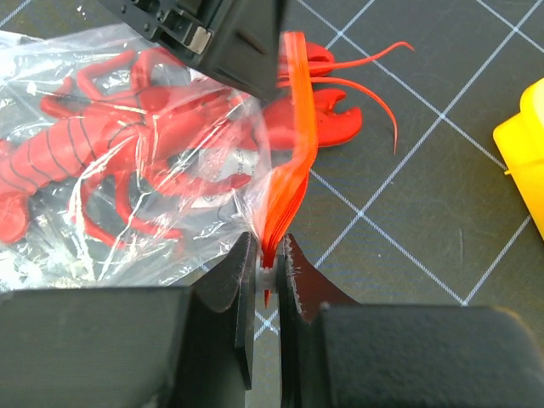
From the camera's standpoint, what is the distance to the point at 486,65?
0.914 ft

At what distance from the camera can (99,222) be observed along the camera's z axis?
0.786ft

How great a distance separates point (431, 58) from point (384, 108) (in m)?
0.063

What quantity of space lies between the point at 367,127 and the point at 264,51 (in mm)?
125

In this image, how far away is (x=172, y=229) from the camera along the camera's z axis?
23.2 centimetres

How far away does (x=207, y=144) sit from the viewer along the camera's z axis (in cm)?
23.0

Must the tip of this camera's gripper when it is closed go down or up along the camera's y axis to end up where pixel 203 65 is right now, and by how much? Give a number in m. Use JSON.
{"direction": "up", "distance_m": 0.075}

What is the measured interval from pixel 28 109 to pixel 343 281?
0.872 feet

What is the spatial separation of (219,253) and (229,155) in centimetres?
6.8

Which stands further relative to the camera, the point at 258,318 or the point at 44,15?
the point at 44,15

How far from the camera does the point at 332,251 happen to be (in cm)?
25.1

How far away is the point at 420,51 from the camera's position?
27.8cm

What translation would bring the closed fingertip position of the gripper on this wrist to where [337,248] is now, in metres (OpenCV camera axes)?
(0.051, 0.016, 0.102)

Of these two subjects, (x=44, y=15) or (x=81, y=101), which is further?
(x=44, y=15)

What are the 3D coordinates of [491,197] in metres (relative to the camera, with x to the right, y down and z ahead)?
(0.174, -0.005, 0.262)

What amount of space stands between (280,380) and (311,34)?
0.272 m

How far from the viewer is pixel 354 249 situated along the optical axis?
0.826 ft

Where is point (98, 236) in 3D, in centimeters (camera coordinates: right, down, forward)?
(-12.5, 2.4, 23.7)

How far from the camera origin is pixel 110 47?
0.251 metres

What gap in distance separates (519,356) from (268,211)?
110 mm

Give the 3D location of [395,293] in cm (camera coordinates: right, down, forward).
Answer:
(9.2, 6.7, 24.8)

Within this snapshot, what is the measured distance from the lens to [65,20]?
26.9cm

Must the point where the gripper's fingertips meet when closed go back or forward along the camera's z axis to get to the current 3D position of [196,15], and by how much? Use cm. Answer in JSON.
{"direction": "back", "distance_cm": 1.8}

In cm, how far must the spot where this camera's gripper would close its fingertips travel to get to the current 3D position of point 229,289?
6.6

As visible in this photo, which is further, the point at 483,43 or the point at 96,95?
the point at 483,43
